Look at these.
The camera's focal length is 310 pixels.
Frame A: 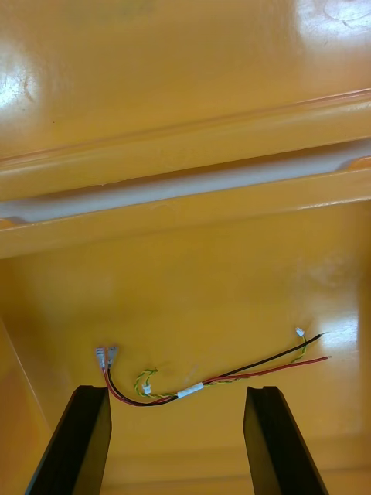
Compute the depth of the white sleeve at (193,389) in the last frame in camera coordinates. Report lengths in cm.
25.1 cm from the camera.

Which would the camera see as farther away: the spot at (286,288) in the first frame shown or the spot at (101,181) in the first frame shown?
The farther one is the spot at (286,288) in the first frame shown.

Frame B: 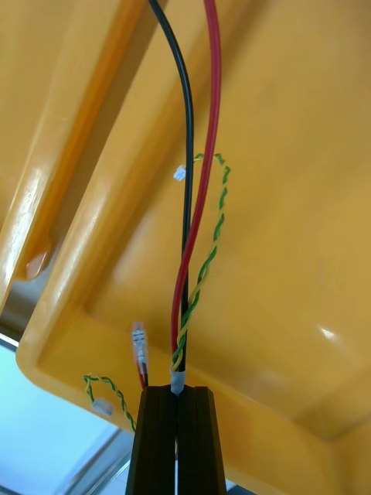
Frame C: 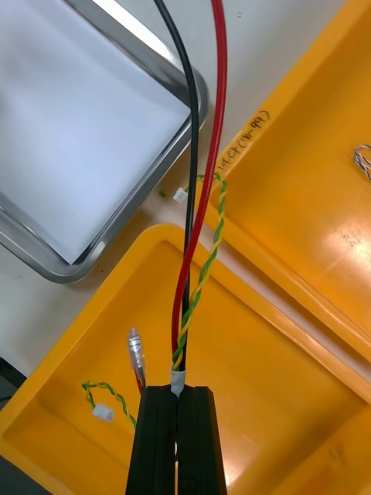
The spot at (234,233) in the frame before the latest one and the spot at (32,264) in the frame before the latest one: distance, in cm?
Around 16.1 cm.

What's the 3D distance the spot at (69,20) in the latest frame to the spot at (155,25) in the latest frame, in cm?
I get 8.7 cm.

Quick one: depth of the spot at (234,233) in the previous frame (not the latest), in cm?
I'd estimate 21.2 cm.

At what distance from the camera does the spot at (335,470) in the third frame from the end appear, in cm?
It's about 28.4 cm away.

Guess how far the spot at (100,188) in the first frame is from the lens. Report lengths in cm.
Estimated at 19.6 cm.

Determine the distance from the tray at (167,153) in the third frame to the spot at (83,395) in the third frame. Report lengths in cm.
My estimate is 30.4 cm.

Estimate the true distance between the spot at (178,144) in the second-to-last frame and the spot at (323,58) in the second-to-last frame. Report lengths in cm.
Approximately 9.1 cm.

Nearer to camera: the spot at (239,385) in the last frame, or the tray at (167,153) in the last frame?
The tray at (167,153) in the last frame is closer.

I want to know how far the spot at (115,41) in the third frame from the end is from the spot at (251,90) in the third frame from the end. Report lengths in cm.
Close to 8.2 cm.

